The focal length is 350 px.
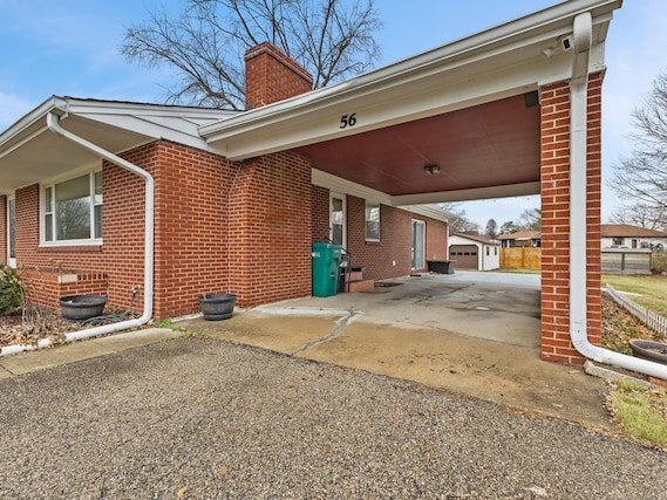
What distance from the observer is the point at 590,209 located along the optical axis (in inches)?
127

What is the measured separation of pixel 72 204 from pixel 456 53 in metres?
7.41

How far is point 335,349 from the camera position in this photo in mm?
3734

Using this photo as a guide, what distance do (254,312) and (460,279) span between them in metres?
9.39

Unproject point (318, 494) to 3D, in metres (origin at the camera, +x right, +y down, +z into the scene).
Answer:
(-0.07, 1.11, 1.58)

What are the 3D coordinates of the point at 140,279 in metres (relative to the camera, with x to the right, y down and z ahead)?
(-2.93, 0.44, 5.15)

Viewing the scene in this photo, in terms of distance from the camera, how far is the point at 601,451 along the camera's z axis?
6.38ft

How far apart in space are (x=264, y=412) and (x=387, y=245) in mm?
10042

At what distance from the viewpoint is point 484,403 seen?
2497 millimetres

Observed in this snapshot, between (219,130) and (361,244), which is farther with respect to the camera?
(361,244)

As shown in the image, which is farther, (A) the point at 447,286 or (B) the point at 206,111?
(A) the point at 447,286

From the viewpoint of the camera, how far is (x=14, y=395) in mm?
2539

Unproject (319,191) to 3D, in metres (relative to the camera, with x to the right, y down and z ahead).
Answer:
(-0.36, -1.43, 8.56)

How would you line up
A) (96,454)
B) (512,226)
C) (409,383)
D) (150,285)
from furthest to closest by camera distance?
(512,226), (150,285), (409,383), (96,454)

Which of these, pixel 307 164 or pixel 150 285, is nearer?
pixel 150 285

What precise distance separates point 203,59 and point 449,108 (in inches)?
616

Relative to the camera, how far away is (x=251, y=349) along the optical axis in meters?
3.73

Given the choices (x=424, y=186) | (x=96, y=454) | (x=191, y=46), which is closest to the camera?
(x=96, y=454)

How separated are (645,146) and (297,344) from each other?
84.8ft

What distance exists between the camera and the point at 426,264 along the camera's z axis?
16.5m

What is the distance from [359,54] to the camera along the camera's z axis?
16.6 m

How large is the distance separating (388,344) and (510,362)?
1.19 meters

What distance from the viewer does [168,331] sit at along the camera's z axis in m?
4.46
